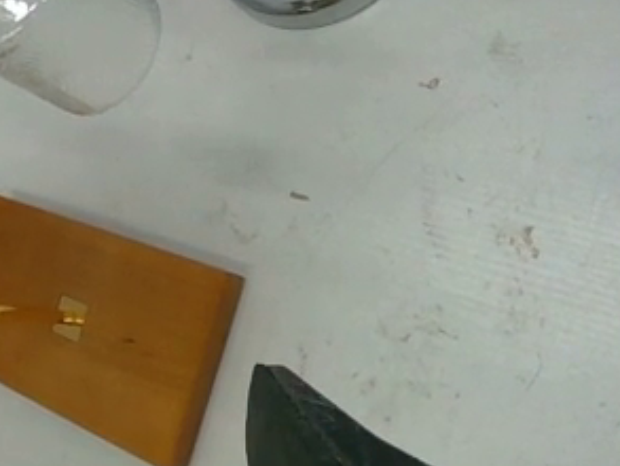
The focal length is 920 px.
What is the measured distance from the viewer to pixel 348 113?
20.60 inches

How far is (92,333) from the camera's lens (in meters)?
0.561

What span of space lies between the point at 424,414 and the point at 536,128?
15.0 cm

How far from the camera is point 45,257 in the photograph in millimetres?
589

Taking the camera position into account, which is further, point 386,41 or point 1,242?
point 1,242

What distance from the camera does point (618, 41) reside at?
1.524 ft

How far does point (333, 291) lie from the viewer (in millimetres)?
512

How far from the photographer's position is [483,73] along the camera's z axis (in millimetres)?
493

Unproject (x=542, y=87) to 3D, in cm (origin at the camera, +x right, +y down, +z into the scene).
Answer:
(10.9, -7.0, 47.7)

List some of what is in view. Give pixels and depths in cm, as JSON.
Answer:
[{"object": "table", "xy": [453, 282], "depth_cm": 48.2}]

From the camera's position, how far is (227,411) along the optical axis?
530mm

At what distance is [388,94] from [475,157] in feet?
0.200

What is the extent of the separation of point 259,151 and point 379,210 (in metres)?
0.085

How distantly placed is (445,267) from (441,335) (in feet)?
0.112

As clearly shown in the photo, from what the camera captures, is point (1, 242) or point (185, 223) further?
point (1, 242)

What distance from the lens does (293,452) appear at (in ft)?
0.359

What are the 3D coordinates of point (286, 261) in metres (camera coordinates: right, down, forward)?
(-0.015, 0.016, 0.527)

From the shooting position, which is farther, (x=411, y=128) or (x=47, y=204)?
(x=47, y=204)
